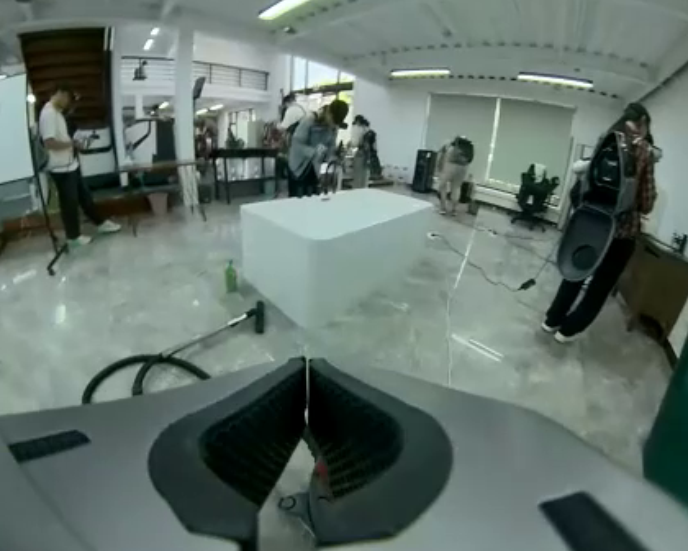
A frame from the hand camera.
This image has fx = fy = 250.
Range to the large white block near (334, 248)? 4.2 ft
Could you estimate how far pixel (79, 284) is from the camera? 4.3 ft
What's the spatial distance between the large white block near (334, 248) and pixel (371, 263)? 1.4 ft
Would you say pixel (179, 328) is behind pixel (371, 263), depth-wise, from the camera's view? Nope
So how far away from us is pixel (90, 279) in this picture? 4.6 ft
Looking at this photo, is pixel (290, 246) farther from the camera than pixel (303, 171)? Nope
